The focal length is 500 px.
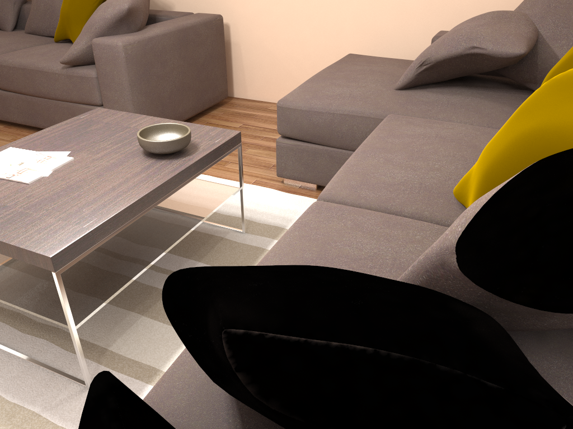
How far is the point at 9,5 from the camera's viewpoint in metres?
4.53

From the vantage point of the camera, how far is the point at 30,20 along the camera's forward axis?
431 centimetres

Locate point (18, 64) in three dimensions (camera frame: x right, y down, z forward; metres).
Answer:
(-1.92, -1.08, 3.55)

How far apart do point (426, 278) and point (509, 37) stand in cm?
194

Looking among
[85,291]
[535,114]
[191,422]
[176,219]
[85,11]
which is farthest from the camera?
[85,11]

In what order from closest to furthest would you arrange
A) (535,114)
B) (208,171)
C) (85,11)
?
(535,114) < (208,171) < (85,11)

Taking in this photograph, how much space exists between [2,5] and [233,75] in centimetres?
219

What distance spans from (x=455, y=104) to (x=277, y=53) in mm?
2082

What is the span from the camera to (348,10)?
3.83 metres

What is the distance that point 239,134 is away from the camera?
2287mm

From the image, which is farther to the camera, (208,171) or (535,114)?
(208,171)

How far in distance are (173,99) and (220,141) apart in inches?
66.7

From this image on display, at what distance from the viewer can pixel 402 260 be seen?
1.38m

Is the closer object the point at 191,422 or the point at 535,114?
the point at 191,422

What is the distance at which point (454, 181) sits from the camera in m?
1.80

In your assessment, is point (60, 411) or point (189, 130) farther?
point (189, 130)

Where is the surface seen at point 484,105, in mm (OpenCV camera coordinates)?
(1014, -557, 2538)

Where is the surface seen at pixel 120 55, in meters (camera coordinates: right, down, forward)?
(-1.05, -1.01, 3.14)

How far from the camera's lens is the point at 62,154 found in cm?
206

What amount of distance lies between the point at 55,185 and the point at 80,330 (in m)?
0.58

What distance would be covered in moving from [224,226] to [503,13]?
1895 millimetres

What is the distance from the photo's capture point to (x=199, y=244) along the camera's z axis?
2.47 metres

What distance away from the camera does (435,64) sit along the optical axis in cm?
261
